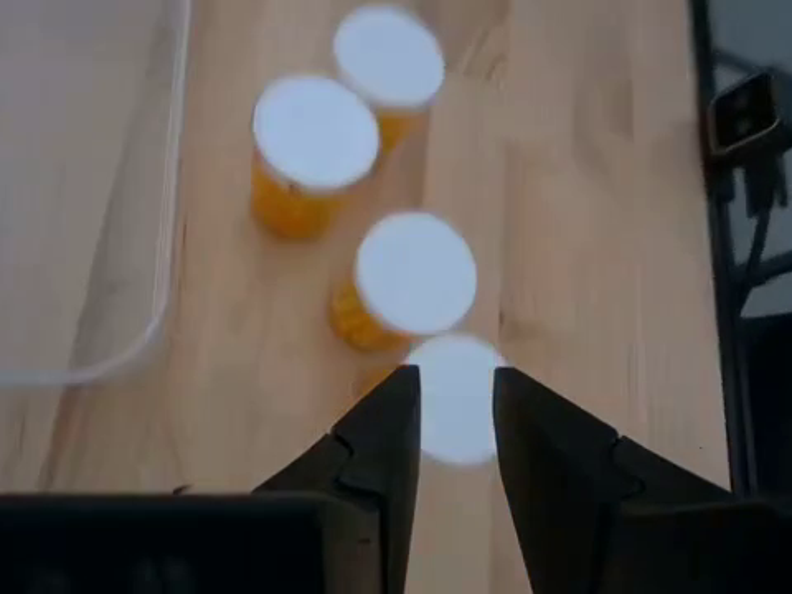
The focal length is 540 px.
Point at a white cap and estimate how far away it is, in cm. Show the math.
Pixel: (315, 129)
Opposite edges: (256, 103), (374, 162)
Size in the image = sqrt((374 - 256)**2 + (162 - 103)**2) = 132 px
Actual size ~ 4.5 cm
Distance = focal length * actual size / size in the image = 540 * 4.5 / 132 = 18.4 cm
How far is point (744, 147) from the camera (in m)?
0.328
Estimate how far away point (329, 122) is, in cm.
19.1
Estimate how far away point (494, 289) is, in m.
0.281
